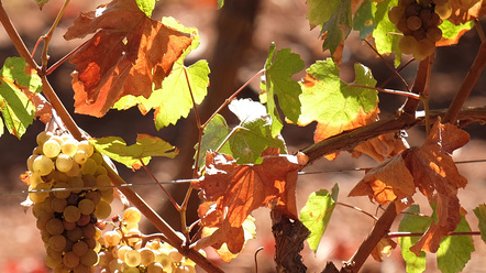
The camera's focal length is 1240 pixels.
true distance the point at [164, 264] to the dead leaf on vine at [438, 181] (centimetres):
26.2
sensor-to-dead leaf on vine at [438, 181] distance (centimetres):
107.4
lens-to-point at [164, 264] distance (centimetres):
117.1
point-to-point distance the point at [360, 6]–the point at [246, 175] (centimetres):
18.0
the point at [67, 254] depth estimate (centimetres):
110.2
